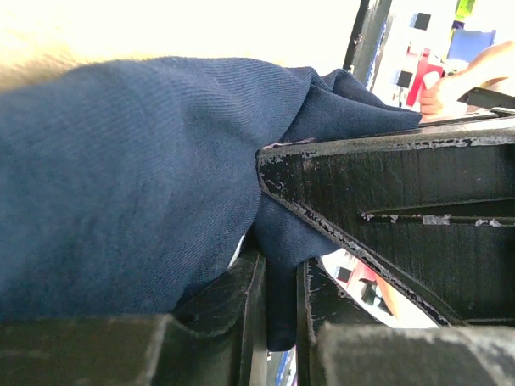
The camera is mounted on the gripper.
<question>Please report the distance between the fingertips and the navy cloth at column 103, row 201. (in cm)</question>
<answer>9.5 centimeters.</answer>
